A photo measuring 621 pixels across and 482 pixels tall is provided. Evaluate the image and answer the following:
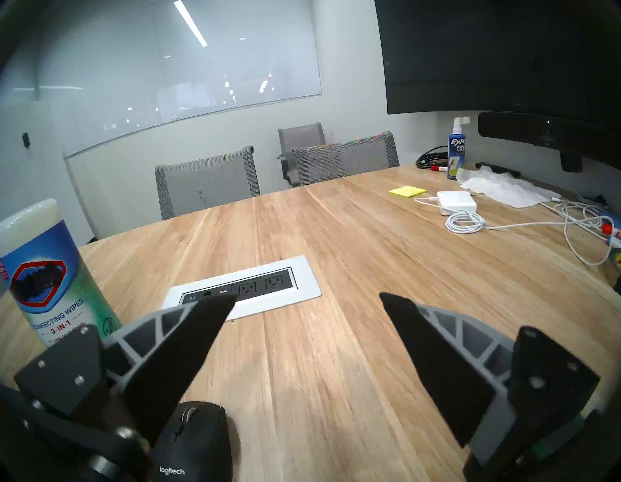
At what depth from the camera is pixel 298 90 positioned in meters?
2.305

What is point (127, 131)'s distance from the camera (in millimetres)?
2024

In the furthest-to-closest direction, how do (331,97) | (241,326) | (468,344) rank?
(331,97), (241,326), (468,344)

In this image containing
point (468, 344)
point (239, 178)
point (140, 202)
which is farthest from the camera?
point (140, 202)

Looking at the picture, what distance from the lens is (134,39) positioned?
5.625 ft

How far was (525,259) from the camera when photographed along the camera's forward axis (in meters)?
0.315

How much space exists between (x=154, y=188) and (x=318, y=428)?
272.0cm

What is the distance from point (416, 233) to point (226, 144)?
233.0cm

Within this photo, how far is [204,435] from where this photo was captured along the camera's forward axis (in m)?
0.152

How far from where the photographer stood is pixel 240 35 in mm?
1979

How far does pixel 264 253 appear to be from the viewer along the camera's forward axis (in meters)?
0.467

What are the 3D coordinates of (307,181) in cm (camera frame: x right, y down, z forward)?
(0.0, -21.7, 94.0)

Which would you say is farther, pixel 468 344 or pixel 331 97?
pixel 331 97

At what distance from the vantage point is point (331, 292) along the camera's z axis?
0.333m

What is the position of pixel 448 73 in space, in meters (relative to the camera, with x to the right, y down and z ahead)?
(0.479, -0.544, 0.694)

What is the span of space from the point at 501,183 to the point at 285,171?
6.361 feet

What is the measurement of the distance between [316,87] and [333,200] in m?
2.166

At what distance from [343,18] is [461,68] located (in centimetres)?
132.8

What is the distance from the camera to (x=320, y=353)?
0.246m

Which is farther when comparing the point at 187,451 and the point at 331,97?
the point at 331,97

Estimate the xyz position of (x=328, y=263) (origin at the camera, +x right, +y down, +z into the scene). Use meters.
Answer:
(0.036, 0.048, 0.403)

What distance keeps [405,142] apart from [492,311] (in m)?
1.221

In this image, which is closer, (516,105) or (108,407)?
(108,407)
